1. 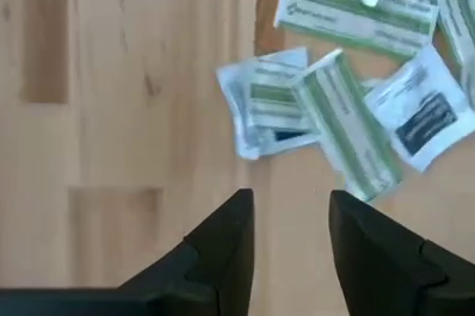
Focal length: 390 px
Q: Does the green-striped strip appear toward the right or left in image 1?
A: right
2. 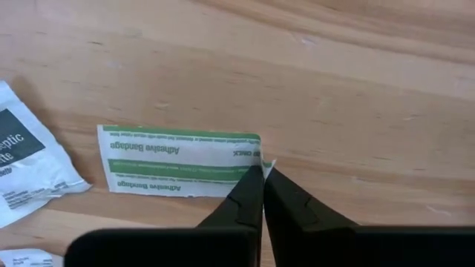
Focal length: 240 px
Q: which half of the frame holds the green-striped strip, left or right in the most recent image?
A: left
